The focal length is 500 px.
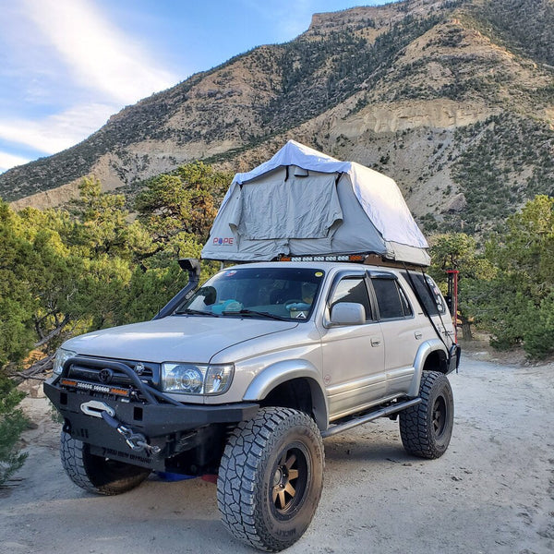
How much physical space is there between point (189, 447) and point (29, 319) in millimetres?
4013

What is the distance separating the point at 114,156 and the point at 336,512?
74434 mm

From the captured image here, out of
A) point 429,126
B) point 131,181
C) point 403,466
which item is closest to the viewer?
point 403,466

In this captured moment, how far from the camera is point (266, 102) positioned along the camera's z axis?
7975 cm

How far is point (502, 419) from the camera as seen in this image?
709 cm

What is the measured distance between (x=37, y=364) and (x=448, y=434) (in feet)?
18.6

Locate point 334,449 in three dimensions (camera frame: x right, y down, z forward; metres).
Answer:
(0.65, 1.95, 5.63)

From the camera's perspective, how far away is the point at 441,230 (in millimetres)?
42938

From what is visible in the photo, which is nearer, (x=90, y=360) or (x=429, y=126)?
(x=90, y=360)

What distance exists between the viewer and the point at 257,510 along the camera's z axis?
3070 mm

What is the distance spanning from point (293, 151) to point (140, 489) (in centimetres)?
468

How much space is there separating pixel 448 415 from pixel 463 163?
1979 inches

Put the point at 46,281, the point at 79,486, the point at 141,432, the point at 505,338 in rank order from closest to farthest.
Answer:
the point at 141,432
the point at 79,486
the point at 46,281
the point at 505,338

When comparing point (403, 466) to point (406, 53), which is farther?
point (406, 53)

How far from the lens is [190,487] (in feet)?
14.3

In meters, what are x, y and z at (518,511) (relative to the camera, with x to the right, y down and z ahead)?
(1.96, 1.90, 4.04)

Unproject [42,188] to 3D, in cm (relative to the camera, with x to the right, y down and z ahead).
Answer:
(-2905, -1094, 6169)

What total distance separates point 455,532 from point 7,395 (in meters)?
4.73

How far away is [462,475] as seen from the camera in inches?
192

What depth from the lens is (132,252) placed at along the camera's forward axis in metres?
17.5

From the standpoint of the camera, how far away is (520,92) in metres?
52.9

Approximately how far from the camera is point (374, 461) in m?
5.24

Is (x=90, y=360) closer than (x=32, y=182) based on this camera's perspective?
Yes
